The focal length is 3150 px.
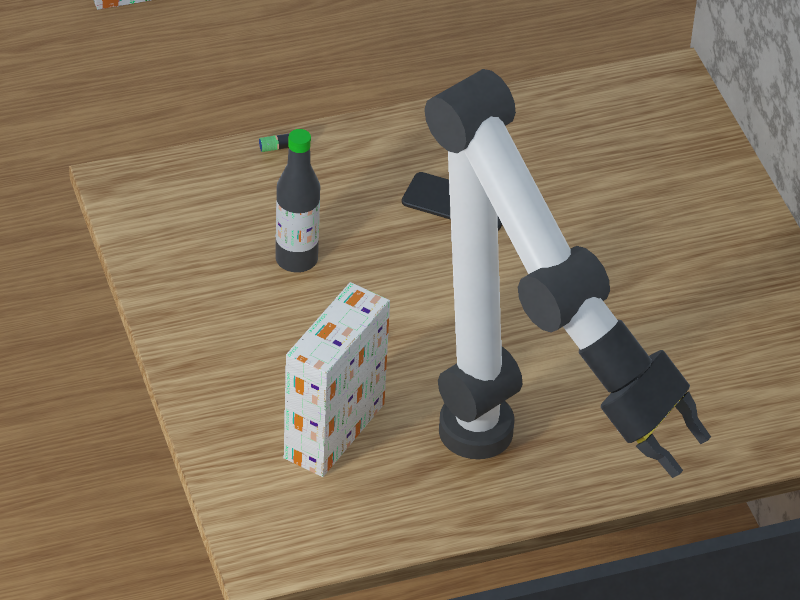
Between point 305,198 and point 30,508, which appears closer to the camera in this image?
point 305,198

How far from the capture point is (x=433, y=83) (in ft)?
18.436

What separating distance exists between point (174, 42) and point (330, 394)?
175.4 centimetres

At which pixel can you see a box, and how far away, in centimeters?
(336,379), 404.2 centimeters

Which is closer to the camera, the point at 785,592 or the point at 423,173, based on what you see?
the point at 785,592

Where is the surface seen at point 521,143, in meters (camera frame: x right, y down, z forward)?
(0.178, -0.229, 4.616)

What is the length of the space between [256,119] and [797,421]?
1580mm

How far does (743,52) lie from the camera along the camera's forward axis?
459.0 centimetres

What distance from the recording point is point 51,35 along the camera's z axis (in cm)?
566.8

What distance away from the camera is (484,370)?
4089 mm

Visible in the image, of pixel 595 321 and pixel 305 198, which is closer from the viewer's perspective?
pixel 595 321

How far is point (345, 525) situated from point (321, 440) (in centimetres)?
11.5

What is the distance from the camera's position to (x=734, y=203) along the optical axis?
14.912ft

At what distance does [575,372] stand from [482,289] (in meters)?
0.344

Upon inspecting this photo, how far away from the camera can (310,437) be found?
161.63 inches

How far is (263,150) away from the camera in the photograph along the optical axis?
14.992 feet

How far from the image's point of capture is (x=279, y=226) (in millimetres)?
4364

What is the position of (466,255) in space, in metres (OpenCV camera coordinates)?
(0.084, -0.056, 3.968)
